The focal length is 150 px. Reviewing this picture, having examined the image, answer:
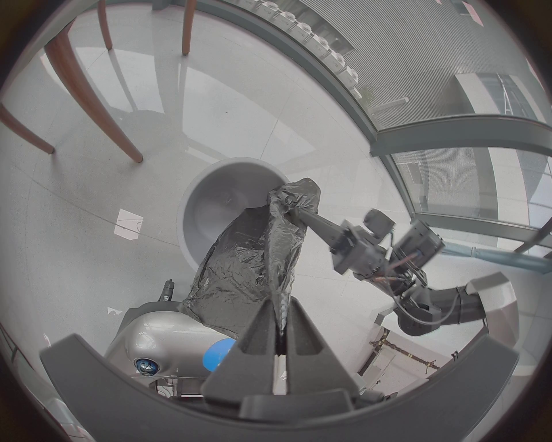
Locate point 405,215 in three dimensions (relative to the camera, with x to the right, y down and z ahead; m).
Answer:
(1.432, -0.049, 1.325)

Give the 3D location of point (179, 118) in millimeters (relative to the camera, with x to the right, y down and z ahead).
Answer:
(-267, -285, 326)

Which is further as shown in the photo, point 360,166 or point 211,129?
point 360,166

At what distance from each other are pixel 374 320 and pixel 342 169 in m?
1.753

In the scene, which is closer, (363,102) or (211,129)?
(211,129)

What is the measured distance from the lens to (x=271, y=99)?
0.449 meters

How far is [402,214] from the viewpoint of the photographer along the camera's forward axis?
4.106 ft

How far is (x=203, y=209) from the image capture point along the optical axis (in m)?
0.375

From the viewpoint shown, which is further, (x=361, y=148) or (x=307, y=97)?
(x=361, y=148)

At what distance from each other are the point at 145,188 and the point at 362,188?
3.160ft

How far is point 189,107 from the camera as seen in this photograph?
1.085 ft

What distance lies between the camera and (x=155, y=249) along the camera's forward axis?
32.8 centimetres

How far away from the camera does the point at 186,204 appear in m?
0.194

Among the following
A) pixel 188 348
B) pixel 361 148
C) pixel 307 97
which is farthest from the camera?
pixel 361 148

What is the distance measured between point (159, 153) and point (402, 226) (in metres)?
1.934

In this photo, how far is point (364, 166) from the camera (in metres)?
0.768

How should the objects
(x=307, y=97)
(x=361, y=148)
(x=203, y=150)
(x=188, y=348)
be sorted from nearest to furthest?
(x=188, y=348), (x=203, y=150), (x=307, y=97), (x=361, y=148)

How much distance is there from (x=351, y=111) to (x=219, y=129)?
2.286ft

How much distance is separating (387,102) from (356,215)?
65.0cm

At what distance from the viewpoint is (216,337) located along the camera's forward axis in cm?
23.1

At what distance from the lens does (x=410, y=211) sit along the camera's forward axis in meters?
1.414

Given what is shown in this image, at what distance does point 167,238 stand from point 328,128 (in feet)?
2.463

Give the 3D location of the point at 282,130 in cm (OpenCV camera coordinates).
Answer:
(2.5, -32.2, 48.6)
